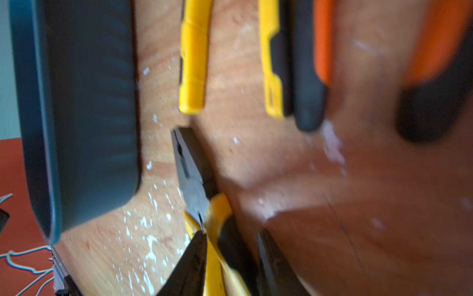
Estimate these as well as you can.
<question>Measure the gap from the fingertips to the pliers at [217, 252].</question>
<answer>1.1 centimeters</answer>
